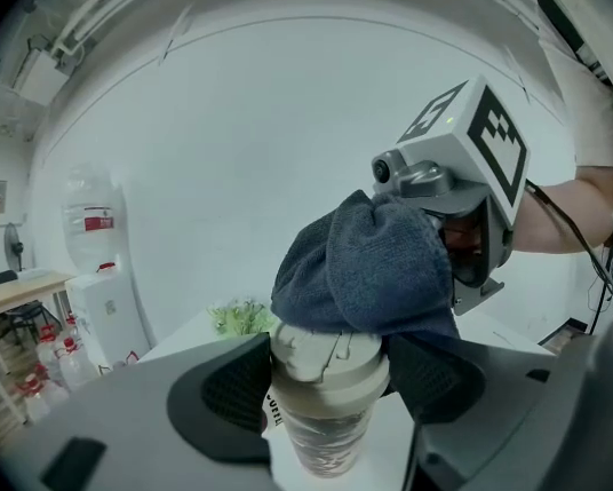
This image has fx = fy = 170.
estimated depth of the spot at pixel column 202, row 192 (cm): 64.0
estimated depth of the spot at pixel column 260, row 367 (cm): 7.3
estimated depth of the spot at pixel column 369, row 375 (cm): 7.1
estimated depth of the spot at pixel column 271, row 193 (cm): 61.9
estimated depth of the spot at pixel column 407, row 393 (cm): 5.8
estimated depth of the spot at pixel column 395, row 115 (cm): 54.8
